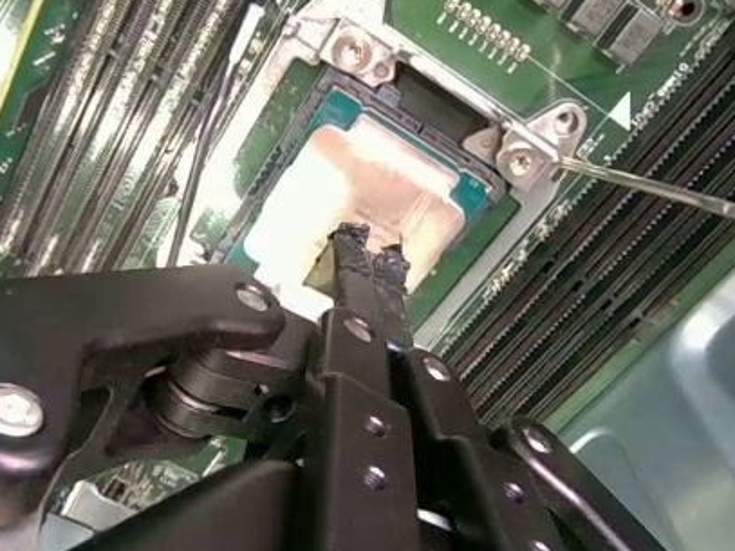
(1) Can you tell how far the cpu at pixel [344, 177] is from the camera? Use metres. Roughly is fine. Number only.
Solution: 0.17
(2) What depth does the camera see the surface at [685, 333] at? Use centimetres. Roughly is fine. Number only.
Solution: 20
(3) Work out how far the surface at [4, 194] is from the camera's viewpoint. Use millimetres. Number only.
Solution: 167
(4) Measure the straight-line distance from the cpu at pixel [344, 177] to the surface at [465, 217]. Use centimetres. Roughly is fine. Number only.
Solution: 3
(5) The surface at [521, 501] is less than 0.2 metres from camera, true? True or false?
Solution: true
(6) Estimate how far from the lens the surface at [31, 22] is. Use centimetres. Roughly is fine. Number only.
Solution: 13
